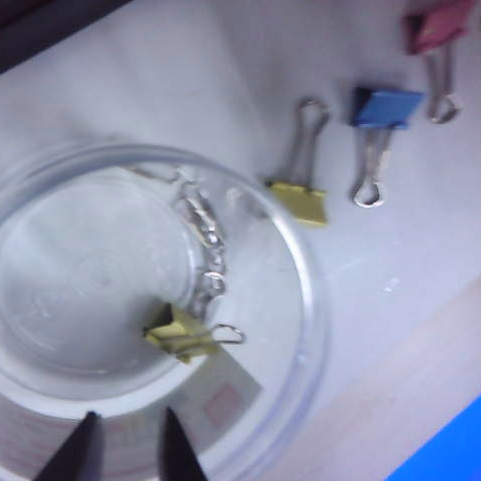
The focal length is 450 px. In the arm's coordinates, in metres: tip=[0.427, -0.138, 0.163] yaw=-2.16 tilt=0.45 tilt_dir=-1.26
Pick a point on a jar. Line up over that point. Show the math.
Jar: pixel (120, 321)
Spot straight below the gripper: (93, 310)
Gap right in the image ≈ 0.011 m
Gap up in the image ≈ -0.005 m
Image right, in the arm's axes = (cos(yaw), sin(yaw)) = (cos(-2.16), sin(-2.16)) = (-0.556, -0.831)
Image up, in the arm's axes = (-sin(yaw), cos(yaw)) = (0.831, -0.556)
Move = gap right * image right + gap up * image up = 0.011 * (-0.556, -0.831) + (-0.005) * (0.831, -0.556) = (-0.010, -0.006) m
Target = tip + move = (0.427, -0.138) + (-0.010, -0.006) = (0.417, -0.144) m
Length of the move = sqrt((-0.010)^2 + (-0.006)^2) = 0.012 m
Already lined up (within 0.02 m)? 0.012 < 0.02, so yes
